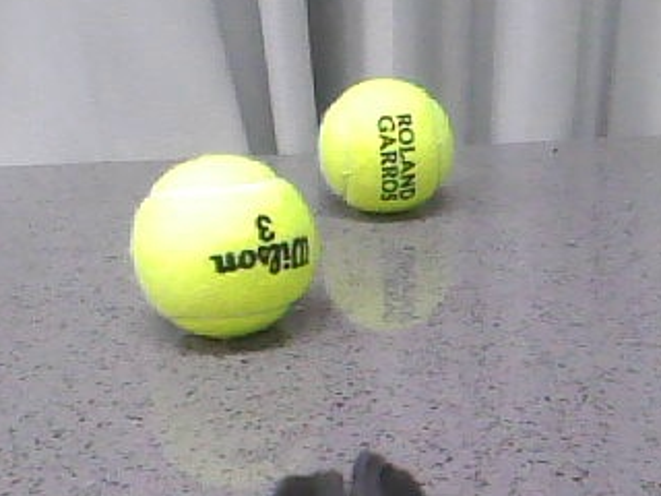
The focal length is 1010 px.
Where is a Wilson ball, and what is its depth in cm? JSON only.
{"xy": [222, 244], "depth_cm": 34.6}
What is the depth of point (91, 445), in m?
0.313
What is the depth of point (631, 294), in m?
0.406
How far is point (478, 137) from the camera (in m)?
0.662
